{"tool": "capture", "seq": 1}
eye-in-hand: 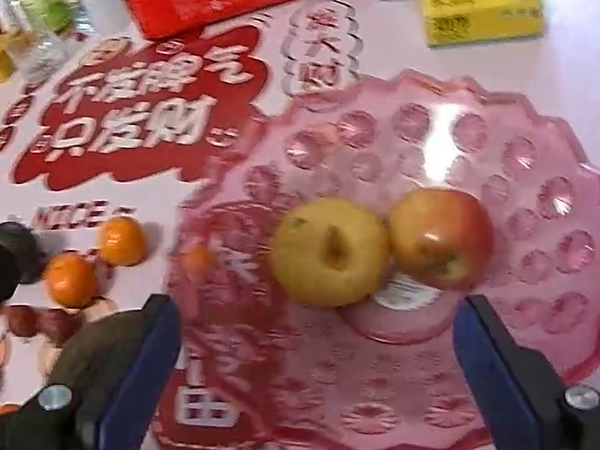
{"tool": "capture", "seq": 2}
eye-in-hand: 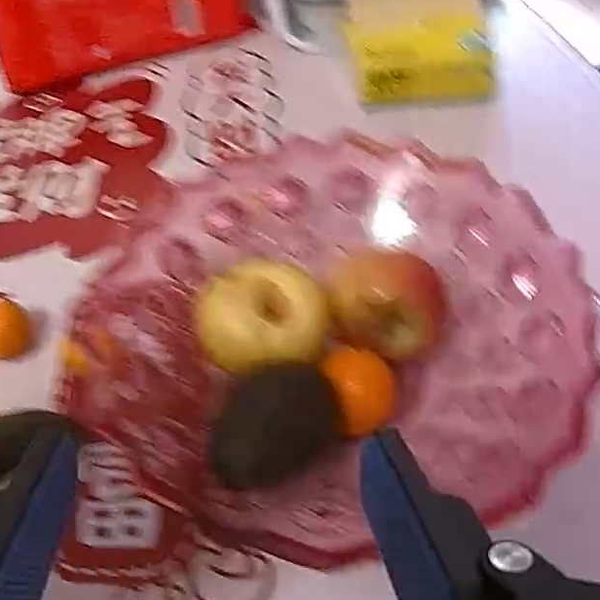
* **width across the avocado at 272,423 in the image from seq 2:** 6.4 cm
